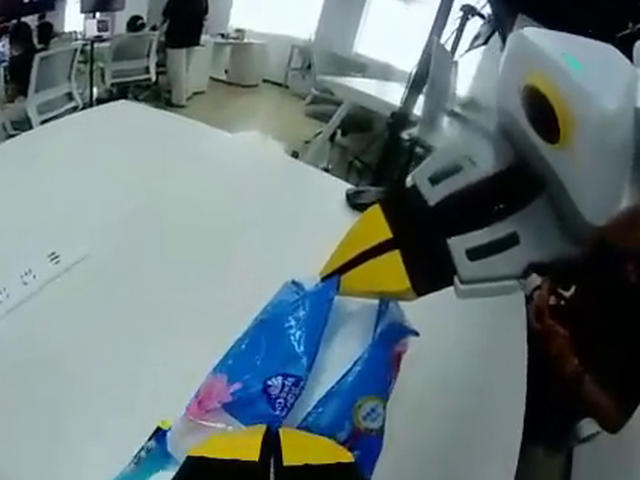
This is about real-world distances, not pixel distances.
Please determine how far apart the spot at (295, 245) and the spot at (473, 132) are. 12.3 inches.
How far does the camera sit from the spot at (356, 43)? 138.1 inches.
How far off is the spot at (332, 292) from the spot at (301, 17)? 178.6 inches.
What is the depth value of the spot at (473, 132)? 5.7 inches.
